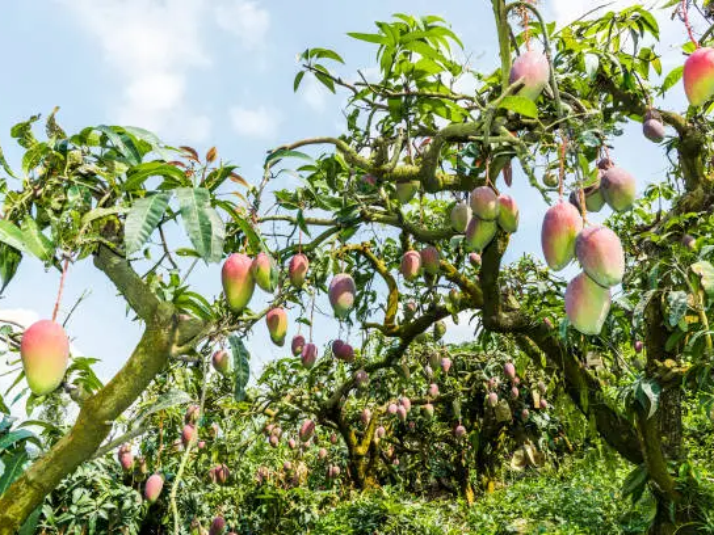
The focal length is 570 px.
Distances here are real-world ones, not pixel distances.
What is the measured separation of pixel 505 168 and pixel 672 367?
0.86 metres

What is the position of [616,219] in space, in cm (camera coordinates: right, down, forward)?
(167, -31, 363)

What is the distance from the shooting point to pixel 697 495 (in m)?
1.90

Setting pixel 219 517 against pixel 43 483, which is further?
pixel 219 517

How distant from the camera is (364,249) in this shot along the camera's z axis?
2.43 m

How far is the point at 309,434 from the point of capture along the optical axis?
133 inches

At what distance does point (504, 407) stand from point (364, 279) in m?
2.65

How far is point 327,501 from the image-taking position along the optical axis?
4335 mm

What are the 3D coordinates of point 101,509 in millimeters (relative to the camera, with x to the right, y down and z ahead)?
(-1462, 1387, 3297)

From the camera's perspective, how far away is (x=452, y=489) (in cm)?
582

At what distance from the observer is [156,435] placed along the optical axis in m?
3.64

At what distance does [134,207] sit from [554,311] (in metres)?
1.77

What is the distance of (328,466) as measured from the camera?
5.00 metres

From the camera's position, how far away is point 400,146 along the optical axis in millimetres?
1378

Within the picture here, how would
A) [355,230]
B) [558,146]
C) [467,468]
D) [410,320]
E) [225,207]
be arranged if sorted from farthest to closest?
[467,468]
[410,320]
[355,230]
[558,146]
[225,207]

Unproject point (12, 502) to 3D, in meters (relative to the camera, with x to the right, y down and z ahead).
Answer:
(-0.51, 0.35, 0.86)

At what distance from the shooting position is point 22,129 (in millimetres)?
962

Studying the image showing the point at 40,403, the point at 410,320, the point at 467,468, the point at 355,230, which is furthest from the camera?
the point at 467,468

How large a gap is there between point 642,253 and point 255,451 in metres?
3.64

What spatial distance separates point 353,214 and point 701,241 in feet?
3.60

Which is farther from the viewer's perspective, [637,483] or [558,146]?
[637,483]

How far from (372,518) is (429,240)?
83.7 inches

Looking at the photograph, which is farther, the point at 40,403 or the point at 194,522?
the point at 194,522
